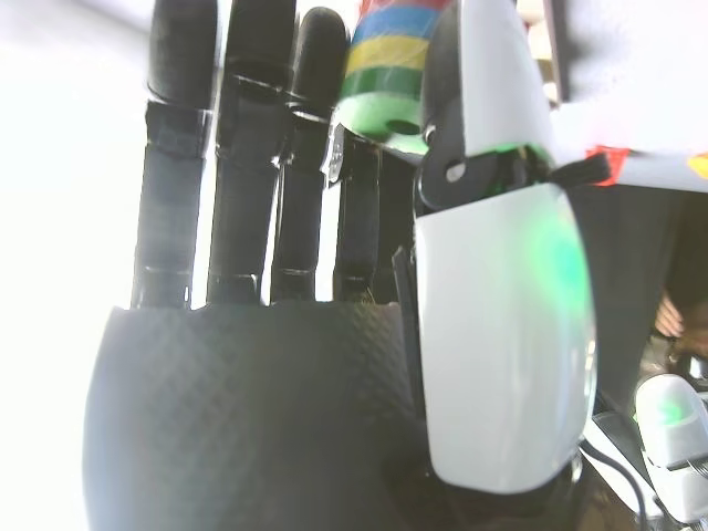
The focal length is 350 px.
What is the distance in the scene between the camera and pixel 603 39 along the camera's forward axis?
0.594 ft

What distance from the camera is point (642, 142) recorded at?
13.95 inches

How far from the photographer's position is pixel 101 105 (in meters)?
0.28

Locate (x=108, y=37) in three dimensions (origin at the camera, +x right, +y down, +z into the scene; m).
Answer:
(-0.204, -0.196, 0.274)

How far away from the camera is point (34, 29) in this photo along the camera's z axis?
0.23 m

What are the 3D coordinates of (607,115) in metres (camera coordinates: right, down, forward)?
(0.218, -0.139, 0.294)

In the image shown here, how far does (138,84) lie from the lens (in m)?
0.30

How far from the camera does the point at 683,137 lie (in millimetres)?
317

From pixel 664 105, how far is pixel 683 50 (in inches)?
3.67

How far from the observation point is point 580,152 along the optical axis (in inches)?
17.44

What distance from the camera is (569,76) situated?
0.23 m

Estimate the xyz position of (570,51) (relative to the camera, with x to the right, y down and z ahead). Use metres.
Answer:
(0.126, -0.132, 0.199)

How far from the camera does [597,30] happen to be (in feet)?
0.57
